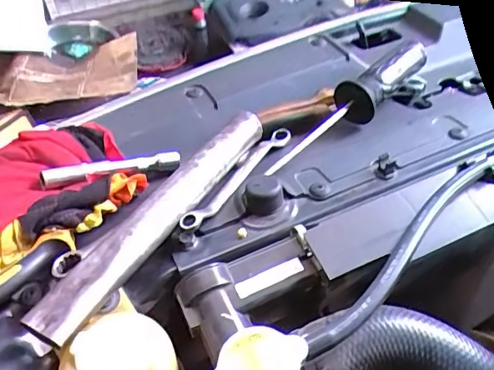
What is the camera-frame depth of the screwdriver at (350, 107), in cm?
47.5
